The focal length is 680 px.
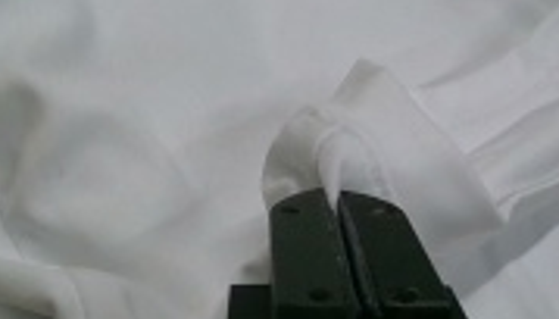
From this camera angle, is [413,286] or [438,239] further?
[438,239]

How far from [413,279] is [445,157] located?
0.049 m

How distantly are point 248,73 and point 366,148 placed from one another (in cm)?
6.2

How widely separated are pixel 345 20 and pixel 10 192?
113mm

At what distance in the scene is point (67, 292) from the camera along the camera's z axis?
0.325 feet

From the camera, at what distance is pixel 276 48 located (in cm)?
18.1

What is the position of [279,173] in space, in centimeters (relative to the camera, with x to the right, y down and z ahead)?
(0.0, 0.3, 11.7)

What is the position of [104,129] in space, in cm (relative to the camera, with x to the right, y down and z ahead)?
(-3.5, -0.6, 13.5)

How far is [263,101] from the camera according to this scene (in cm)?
16.8

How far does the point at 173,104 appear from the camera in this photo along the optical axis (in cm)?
15.6

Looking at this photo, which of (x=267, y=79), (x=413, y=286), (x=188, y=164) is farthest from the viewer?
(x=267, y=79)

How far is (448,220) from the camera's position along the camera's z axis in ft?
0.402

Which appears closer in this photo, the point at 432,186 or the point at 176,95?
the point at 432,186

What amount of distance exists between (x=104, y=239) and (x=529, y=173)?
0.322 ft

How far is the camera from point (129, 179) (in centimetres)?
12.9

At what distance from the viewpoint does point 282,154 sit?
0.118m

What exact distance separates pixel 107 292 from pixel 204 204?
34 millimetres

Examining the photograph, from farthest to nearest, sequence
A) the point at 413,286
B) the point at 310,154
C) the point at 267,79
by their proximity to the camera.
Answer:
the point at 267,79
the point at 310,154
the point at 413,286

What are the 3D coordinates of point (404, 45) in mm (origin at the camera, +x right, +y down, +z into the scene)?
(36, -32, 198)

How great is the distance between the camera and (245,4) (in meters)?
0.186

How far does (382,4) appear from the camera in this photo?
8.11 inches

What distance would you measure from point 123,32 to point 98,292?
0.262ft

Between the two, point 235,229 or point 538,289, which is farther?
point 538,289
